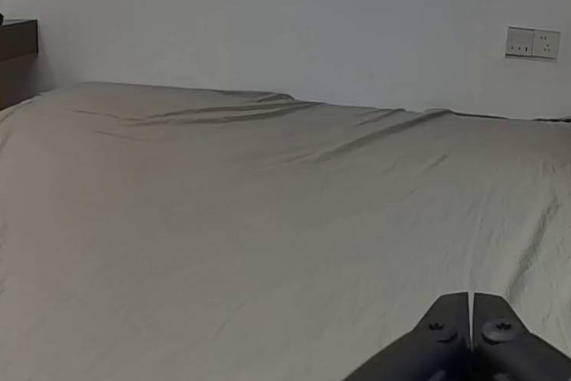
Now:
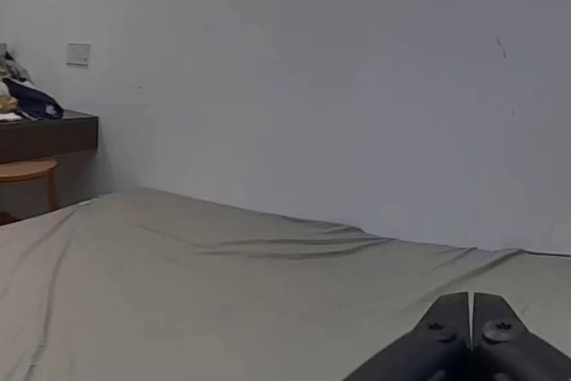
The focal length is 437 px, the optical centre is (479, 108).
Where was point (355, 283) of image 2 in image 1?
[279, 138]
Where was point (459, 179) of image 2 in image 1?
[385, 41]
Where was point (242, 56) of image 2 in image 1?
out of view
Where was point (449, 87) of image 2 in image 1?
out of view
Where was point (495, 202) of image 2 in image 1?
[422, 63]
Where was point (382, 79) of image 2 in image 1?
out of view
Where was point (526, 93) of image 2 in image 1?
out of view
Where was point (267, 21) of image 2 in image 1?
out of view
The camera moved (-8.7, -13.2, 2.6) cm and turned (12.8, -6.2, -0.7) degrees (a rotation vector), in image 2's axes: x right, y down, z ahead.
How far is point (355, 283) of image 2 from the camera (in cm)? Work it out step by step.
Match in image 1: (279, 138)
Lens distortion: too large to triangulate
Depth: about 100.7 cm
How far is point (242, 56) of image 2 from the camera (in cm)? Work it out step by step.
Match in image 1: out of view, so can't triangulate
Depth: about 137.9 cm
